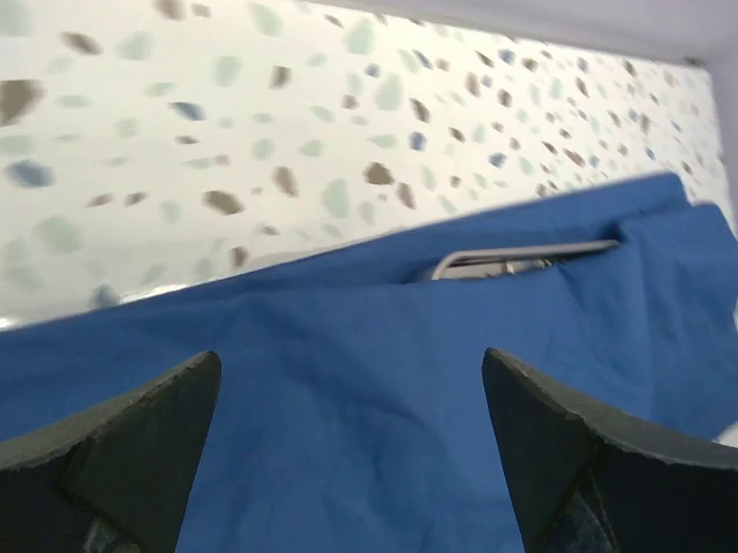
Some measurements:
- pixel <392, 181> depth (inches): 13.1
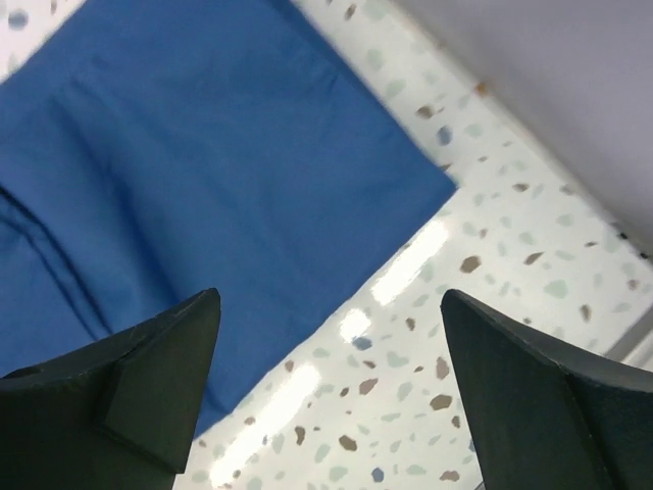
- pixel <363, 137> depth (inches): 12.4
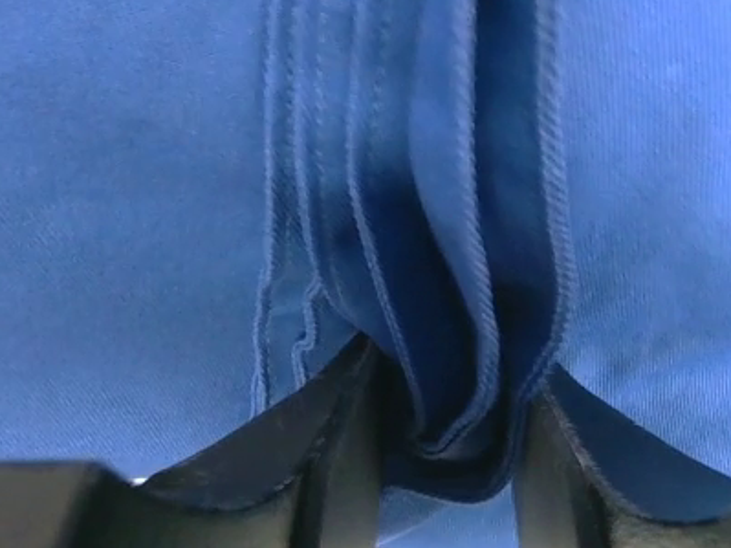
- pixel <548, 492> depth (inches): 3.2
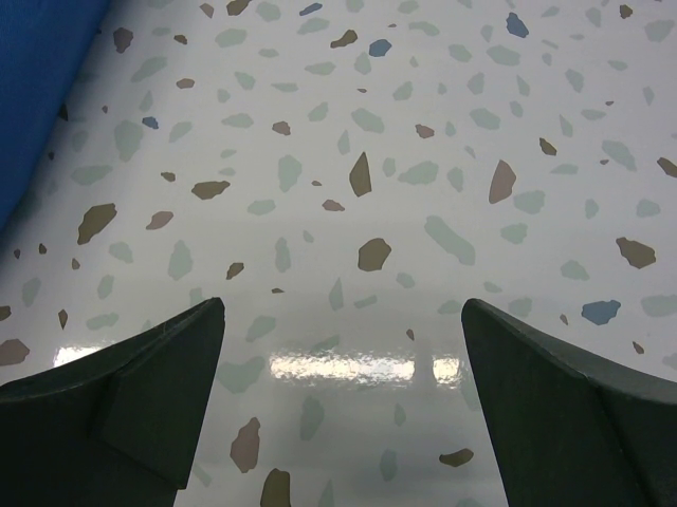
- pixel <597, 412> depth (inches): 2.8
